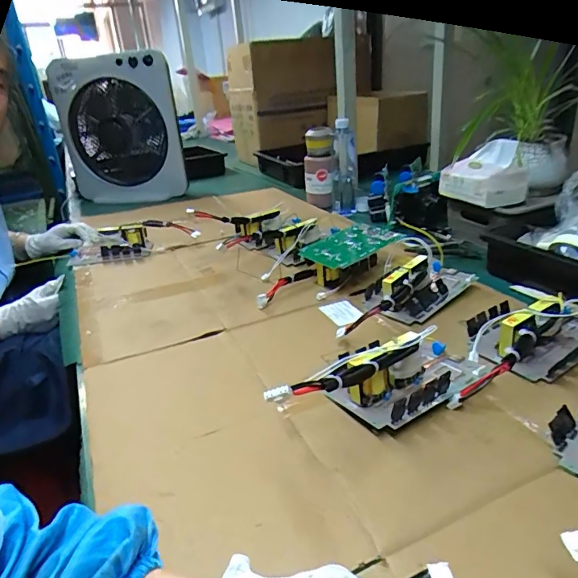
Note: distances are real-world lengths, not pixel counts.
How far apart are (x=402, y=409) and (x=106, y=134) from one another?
1.414 metres

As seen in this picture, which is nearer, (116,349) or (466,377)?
(466,377)

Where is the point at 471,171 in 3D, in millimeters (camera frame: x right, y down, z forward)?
(357, -229, 900)

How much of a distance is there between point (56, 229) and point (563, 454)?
1.107m

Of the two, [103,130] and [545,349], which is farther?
[103,130]

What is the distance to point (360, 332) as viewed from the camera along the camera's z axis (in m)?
0.653

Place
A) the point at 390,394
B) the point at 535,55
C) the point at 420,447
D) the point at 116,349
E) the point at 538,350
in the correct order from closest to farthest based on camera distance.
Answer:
the point at 420,447
the point at 390,394
the point at 538,350
the point at 116,349
the point at 535,55

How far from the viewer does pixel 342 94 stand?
1542mm

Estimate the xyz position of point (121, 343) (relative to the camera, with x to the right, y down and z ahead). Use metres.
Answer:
(-0.245, 0.080, 0.674)

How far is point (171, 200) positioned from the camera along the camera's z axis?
153.7cm

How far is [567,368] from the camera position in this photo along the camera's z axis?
536 millimetres

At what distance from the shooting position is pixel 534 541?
0.359 meters

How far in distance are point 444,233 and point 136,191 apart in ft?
3.367

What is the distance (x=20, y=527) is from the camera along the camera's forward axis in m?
0.311

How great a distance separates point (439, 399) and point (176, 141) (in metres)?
1.307

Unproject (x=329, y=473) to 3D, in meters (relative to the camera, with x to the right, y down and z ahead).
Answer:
(0.038, 0.171, 0.426)

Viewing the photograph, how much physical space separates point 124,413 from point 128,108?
1220mm

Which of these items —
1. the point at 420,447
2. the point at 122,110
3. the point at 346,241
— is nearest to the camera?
the point at 420,447

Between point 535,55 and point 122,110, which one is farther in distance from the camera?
point 122,110

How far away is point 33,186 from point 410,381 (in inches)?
66.55

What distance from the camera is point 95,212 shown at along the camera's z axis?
1610 mm

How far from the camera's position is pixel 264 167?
5.892ft

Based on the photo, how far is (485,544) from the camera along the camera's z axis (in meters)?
0.360
